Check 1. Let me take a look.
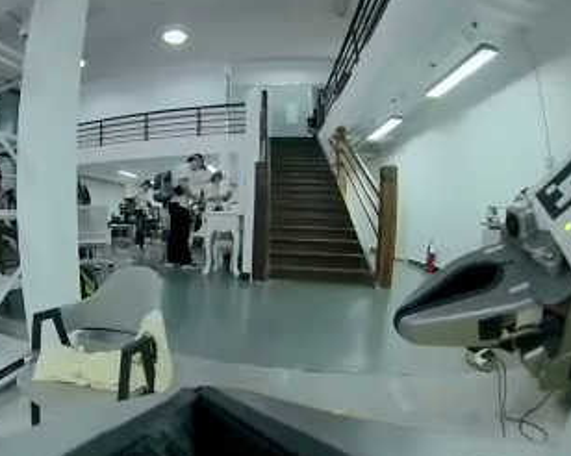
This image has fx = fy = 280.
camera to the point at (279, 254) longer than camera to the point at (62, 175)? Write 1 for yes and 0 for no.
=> 1
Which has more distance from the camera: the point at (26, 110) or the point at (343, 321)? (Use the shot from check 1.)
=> The point at (343, 321)
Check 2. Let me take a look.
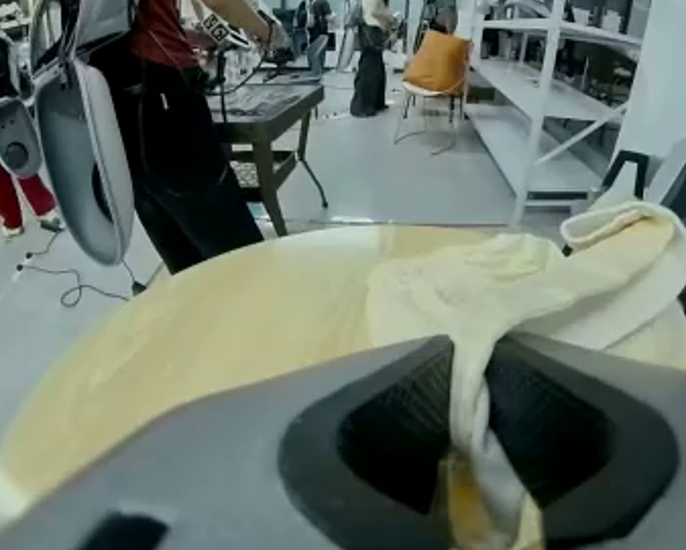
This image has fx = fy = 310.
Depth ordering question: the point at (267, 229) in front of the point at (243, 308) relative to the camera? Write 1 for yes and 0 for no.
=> 0
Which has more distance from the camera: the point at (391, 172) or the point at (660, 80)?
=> The point at (391, 172)
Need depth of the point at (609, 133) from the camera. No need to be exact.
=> ~1.45 m
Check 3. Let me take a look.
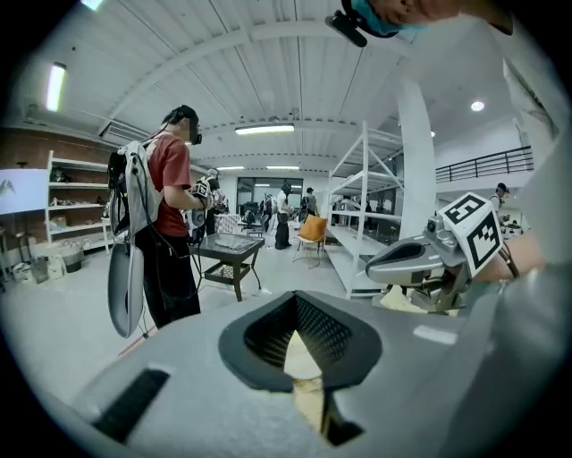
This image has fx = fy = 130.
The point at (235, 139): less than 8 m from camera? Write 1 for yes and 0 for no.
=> 1
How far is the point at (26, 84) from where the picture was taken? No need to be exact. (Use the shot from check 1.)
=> ~0.99 m
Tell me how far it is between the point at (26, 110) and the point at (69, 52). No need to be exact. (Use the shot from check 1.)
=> ~0.43 m
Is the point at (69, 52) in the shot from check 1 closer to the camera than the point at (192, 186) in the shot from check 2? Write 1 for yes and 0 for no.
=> 0
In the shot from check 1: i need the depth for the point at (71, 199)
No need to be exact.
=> ~1.22 m
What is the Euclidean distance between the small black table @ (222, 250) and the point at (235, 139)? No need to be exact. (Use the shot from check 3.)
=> ~3.69 m
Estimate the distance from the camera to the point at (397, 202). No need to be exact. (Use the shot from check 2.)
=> ~1.74 m
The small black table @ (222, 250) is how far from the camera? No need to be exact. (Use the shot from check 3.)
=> ~0.96 m
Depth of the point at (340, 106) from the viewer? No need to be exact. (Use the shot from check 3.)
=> ~1.88 m
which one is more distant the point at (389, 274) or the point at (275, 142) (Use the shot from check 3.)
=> The point at (275, 142)
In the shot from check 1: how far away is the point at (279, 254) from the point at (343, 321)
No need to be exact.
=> ~1.60 m
